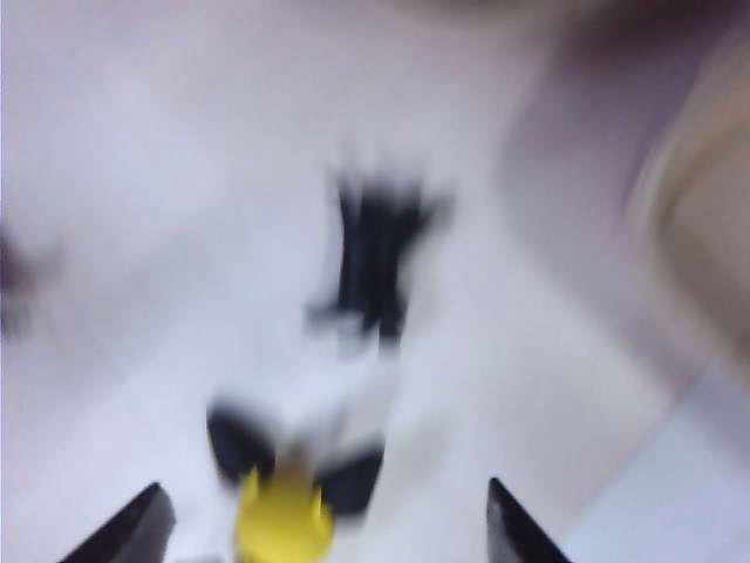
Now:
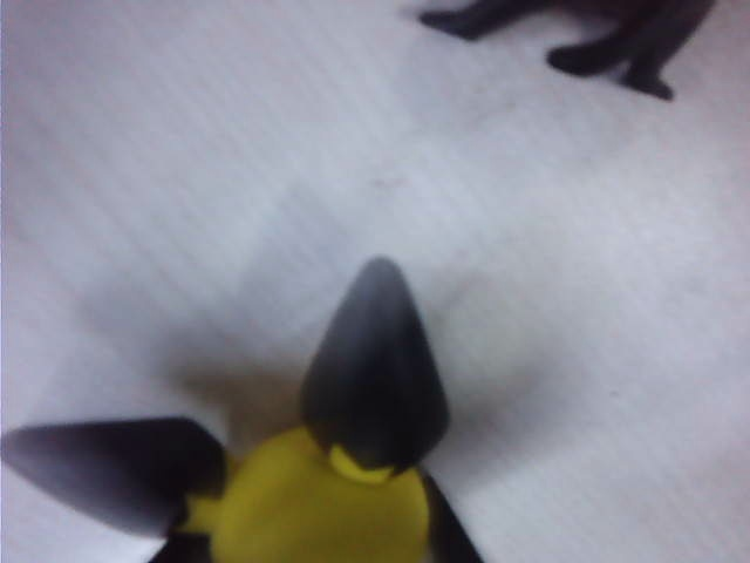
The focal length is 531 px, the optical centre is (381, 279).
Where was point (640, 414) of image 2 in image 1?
[416, 482]
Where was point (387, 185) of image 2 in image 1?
[293, 369]
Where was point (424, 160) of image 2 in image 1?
[309, 359]
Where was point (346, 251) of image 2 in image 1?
[274, 398]
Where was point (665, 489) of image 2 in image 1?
[435, 527]
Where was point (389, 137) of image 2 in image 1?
[294, 350]
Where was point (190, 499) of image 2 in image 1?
on the gripper
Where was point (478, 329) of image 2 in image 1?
[335, 436]
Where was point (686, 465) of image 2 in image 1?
[443, 512]
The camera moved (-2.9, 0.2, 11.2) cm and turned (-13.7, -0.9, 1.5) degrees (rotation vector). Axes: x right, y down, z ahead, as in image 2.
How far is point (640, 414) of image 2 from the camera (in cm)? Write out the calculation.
In image 1: (416, 482)
Lens distortion: small
Without the rotation = (416, 482) rotated by (13.7, 0.9, -1.5) degrees = (426, 345)
Disparity in x = 426 - 640 = -214 px
Pixels from centre = 426 - 381 = 45 px
Depth = (focal length * move right - pixels from centre * move ahead) / disparity = (531 * (-2.9) - 45 * 11.2) / (-214) = (-1539.9 - 504) / (-214) = -2043.9 / (-214) = 9.6 cm
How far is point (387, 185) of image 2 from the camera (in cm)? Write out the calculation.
In image 1: (293, 369)
Lens distortion: small
Without the rotation = (293, 369) rotated by (13.7, 0.9, -1.5) degrees = (303, 243)
Disparity in x = 303 - 387 = -84 px
Pixels from centre = 303 - 381 = -78 px
Depth = (focal length * move right - pixels from centre * move ahead) / disparity = (531 * (-2.9) - (-78) * 11.2) / (-84) = (-1539.9 - (-873.6)) / (-84) = -666.3 / (-84) = 7.9 cm
